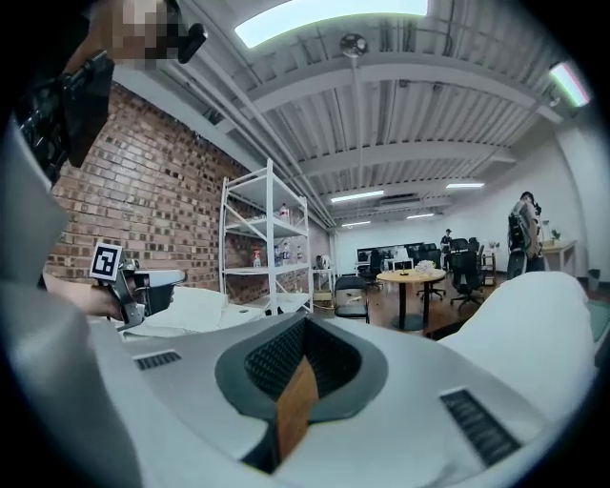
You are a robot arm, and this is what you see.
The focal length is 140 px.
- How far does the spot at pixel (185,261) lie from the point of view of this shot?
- ~39.4 in
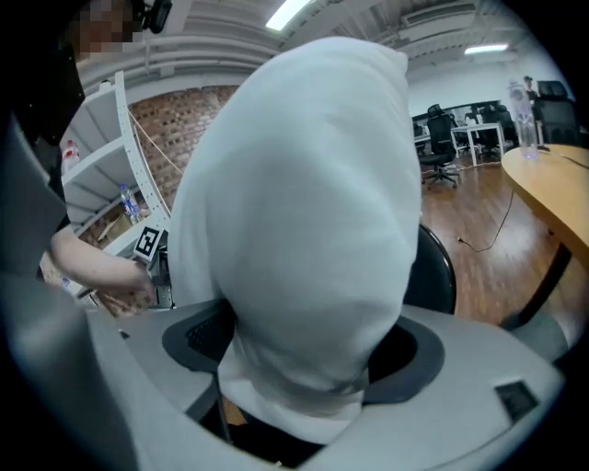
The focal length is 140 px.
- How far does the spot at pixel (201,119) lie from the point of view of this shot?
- ~40.8 in
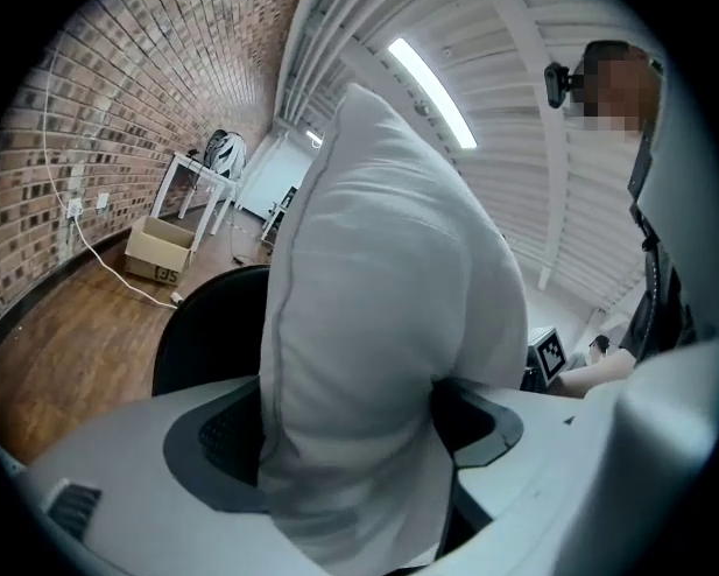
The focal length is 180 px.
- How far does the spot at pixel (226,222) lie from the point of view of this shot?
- ~107.5 in
